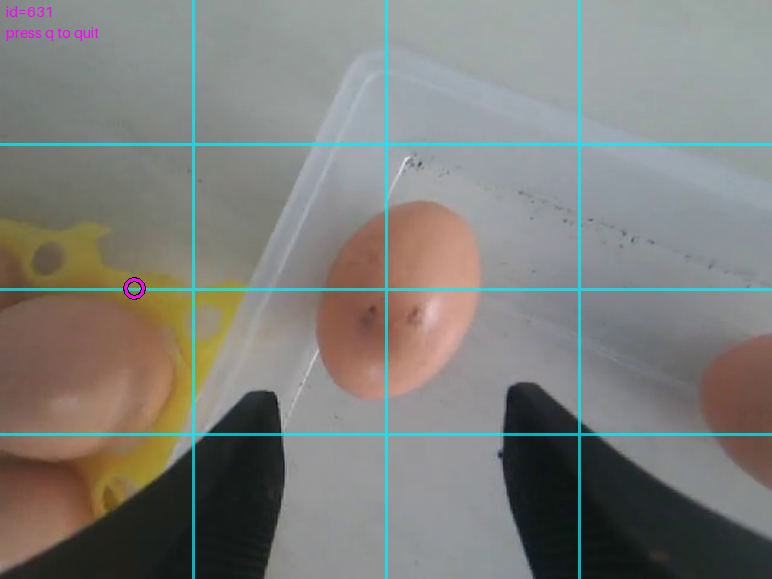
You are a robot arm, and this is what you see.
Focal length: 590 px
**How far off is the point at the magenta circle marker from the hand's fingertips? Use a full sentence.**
The separation between the fingertips and the point at the magenta circle marker measures 10 centimetres.

